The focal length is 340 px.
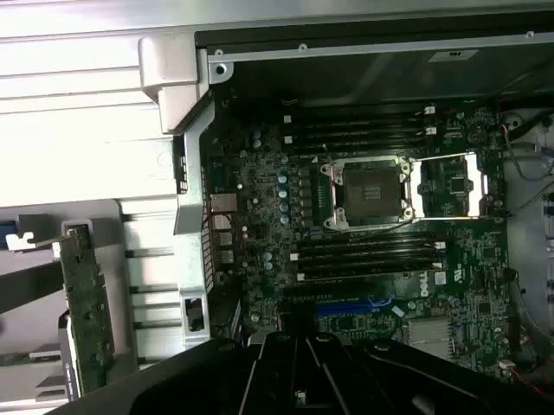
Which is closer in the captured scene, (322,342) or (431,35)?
(322,342)

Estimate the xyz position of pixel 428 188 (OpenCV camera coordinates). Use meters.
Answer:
(0.158, -0.025, 0.354)

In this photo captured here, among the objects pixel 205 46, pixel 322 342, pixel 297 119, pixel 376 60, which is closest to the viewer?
pixel 322 342

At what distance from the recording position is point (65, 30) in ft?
1.182

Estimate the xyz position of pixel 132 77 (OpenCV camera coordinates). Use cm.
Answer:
(-15.5, -14.4, 36.3)

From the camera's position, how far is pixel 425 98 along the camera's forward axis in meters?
0.342

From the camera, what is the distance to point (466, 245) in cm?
35.7

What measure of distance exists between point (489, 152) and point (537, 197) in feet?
0.253

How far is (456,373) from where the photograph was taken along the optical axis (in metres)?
0.088

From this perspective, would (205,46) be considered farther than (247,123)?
No

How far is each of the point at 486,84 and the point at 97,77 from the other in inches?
15.37

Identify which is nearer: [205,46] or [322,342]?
[322,342]

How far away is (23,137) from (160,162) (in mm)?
150

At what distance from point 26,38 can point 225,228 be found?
0.300m

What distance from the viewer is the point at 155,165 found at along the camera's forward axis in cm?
36.8

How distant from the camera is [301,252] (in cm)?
34.7

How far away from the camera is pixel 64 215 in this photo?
364 mm

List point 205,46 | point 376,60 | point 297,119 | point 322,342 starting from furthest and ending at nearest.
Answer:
1. point 297,119
2. point 376,60
3. point 205,46
4. point 322,342

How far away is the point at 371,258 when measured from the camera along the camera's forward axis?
353mm

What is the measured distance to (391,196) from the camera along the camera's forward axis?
0.352 meters

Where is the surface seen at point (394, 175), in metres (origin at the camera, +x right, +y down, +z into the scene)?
(0.122, -0.038, 0.351)

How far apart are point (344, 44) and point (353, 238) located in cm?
20.1

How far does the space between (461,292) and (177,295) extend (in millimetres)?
305
